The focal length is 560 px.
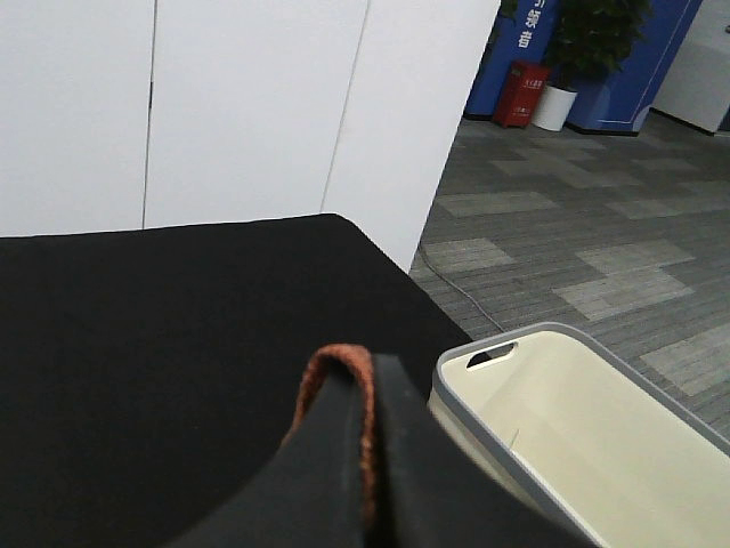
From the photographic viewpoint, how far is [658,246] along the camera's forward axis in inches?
137.53

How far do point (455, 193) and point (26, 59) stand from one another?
2886mm

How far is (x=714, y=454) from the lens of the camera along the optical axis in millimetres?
593

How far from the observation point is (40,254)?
92.6 centimetres

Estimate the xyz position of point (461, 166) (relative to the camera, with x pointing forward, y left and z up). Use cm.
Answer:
(397.8, -69.5, 58.4)

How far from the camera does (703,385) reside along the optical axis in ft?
7.539

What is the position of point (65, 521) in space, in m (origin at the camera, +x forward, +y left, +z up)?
(0.567, 0.297, -0.272)

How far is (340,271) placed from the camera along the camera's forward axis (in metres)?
1.091

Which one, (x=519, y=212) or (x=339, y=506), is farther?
(x=519, y=212)

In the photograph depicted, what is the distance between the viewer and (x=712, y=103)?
6.364 m

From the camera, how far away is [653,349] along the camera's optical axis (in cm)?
244.6

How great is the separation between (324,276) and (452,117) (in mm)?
601

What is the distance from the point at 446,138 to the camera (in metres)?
1.449

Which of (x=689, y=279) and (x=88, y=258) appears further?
(x=689, y=279)

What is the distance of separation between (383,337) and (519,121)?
4.717 meters

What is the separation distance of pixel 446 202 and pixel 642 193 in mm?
1914

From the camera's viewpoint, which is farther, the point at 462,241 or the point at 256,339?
the point at 462,241

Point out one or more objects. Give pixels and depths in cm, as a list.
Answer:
- white bin (570, 422): 72.6 cm
